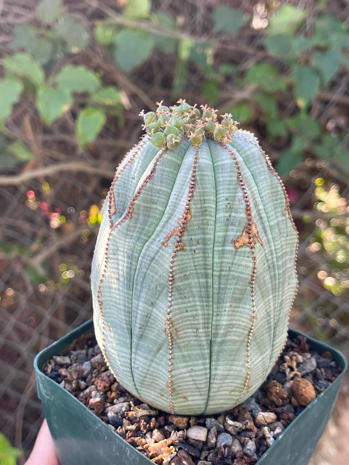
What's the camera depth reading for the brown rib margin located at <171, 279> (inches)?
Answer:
8.6in.
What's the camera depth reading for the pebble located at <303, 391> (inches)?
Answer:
10.5in.
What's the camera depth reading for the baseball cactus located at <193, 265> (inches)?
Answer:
8.6in.
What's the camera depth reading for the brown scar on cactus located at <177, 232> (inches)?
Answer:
8.5in.
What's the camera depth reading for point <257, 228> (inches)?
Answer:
8.8in.
